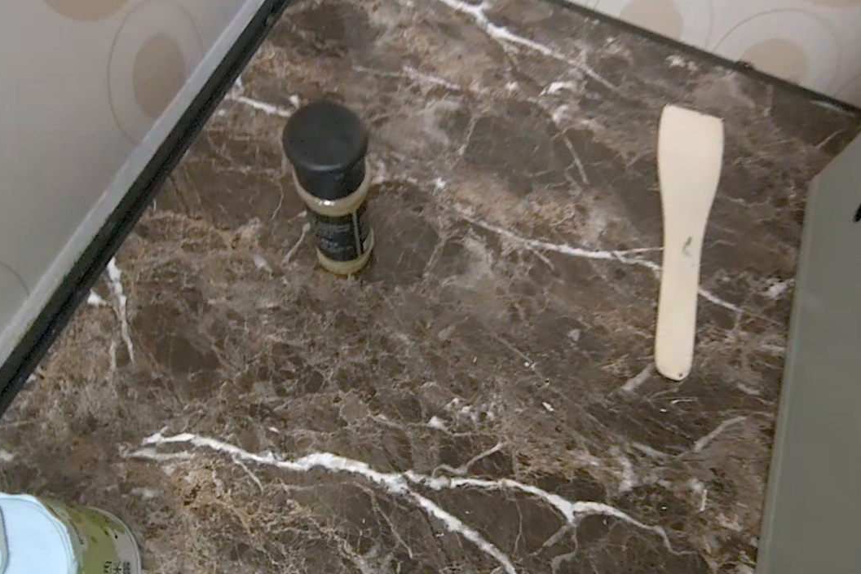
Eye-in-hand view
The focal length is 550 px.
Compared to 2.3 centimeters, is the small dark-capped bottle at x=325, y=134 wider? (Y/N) Y
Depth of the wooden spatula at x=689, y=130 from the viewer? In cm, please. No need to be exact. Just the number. 42
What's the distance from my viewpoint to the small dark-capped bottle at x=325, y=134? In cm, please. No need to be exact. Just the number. 27
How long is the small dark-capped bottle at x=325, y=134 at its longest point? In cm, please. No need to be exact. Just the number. 10
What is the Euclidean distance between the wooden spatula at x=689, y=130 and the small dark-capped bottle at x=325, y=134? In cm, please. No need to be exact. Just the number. 30
